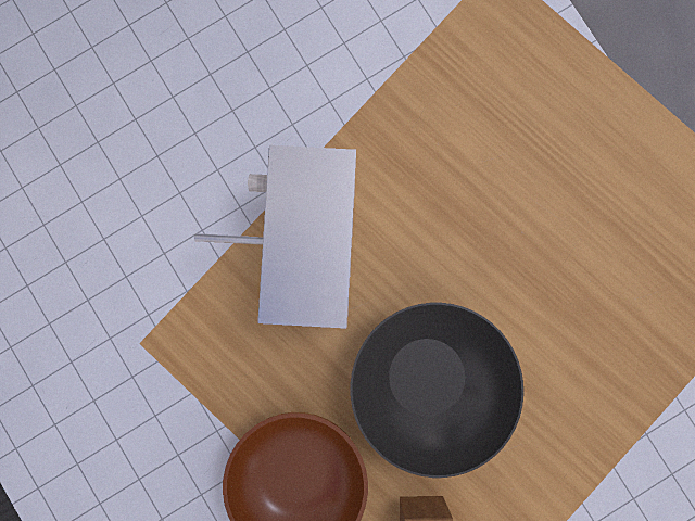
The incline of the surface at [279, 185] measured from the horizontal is 0°.
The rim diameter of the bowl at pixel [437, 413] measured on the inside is 115 mm.
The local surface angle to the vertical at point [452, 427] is 50°.
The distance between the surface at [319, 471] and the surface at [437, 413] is 100 mm.
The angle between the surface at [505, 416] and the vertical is 22°.
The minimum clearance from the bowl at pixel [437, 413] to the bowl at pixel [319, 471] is 12 mm.
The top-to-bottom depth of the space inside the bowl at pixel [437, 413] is 39 mm.
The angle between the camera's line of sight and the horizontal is 87°.
